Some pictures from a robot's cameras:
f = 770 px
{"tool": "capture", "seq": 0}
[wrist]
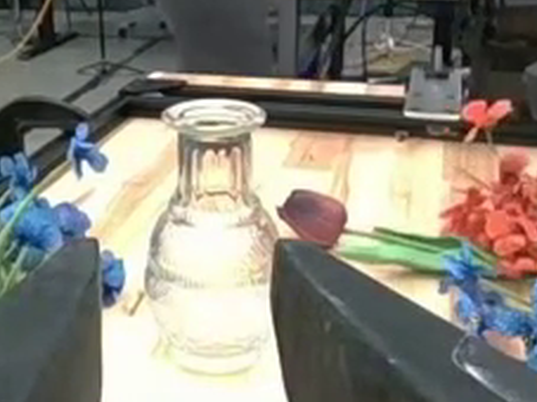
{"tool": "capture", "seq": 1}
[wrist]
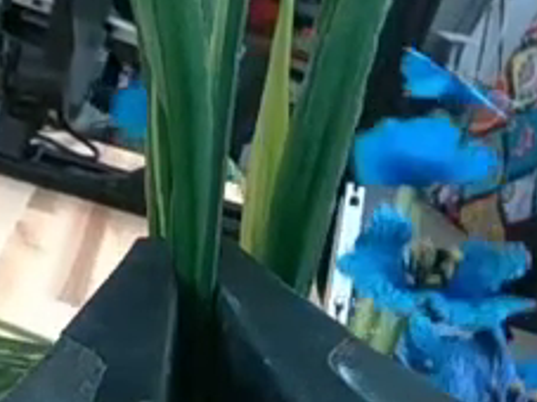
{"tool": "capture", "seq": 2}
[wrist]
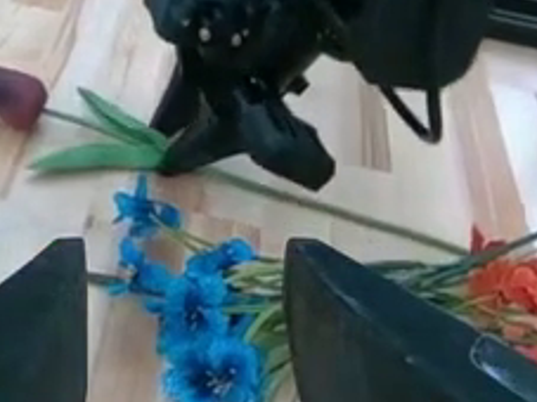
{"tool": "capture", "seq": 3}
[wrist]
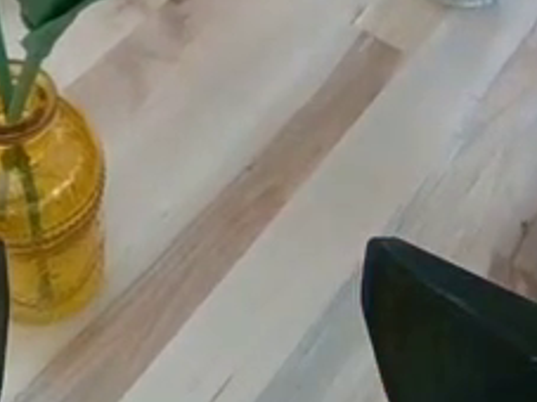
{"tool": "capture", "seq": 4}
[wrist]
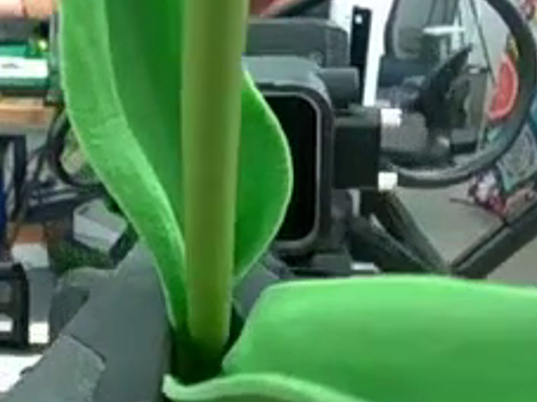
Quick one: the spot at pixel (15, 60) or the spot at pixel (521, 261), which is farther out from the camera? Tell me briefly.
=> My answer is the spot at pixel (15, 60).
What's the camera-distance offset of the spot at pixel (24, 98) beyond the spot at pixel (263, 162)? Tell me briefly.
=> 183.1 centimeters more distance.
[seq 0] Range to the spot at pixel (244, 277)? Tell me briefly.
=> The camera is 38.9 centimeters from the spot at pixel (244, 277).
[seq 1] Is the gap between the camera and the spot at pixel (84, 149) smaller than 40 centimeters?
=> no
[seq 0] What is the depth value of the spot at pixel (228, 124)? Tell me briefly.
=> Approximately 35.8 centimeters.
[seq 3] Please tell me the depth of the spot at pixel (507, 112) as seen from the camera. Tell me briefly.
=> I'd estimate 44.7 centimeters.
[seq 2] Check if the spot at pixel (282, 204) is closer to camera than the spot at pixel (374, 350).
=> no
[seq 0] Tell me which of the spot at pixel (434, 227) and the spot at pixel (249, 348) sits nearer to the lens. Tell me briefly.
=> The spot at pixel (249, 348), by the look of it.
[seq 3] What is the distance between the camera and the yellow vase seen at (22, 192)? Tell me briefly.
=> 25.9 centimeters, roughly.
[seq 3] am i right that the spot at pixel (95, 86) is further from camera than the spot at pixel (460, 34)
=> no
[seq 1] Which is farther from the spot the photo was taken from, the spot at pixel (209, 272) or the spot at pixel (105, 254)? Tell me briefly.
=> It would be the spot at pixel (105, 254).
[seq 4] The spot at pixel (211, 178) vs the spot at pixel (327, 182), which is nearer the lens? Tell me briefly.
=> I'd say the spot at pixel (211, 178).
